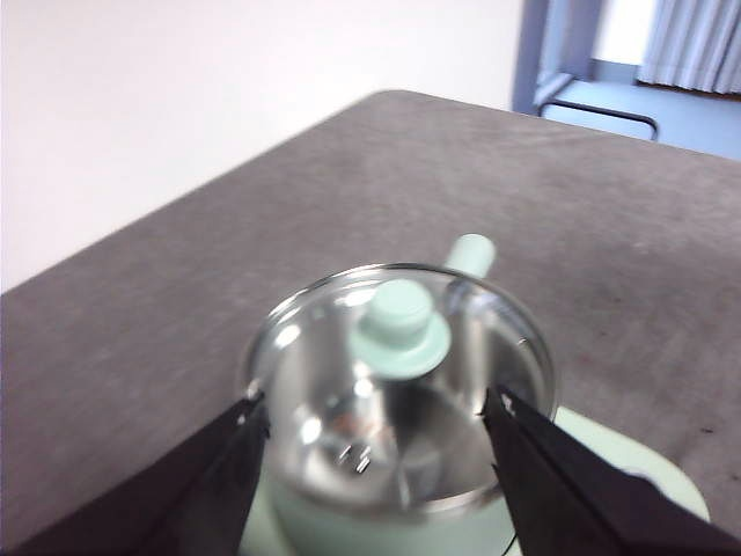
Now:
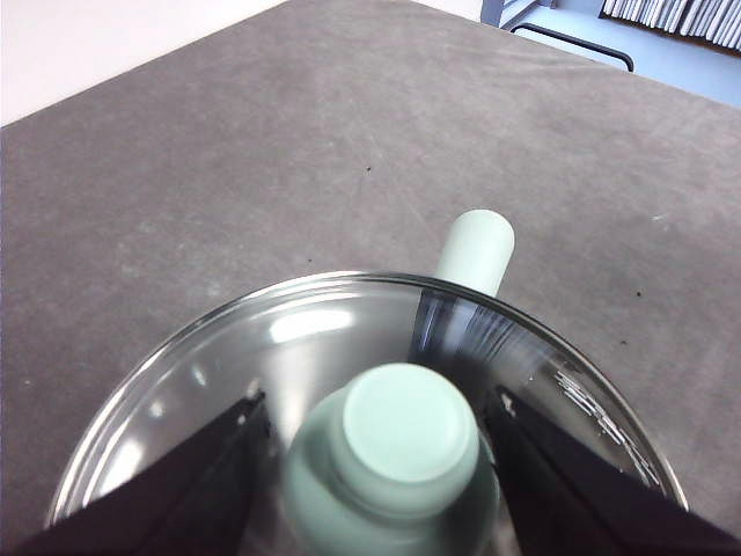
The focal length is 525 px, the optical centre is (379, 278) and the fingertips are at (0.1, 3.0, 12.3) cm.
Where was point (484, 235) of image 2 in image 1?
[472, 250]
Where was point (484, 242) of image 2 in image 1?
[472, 254]
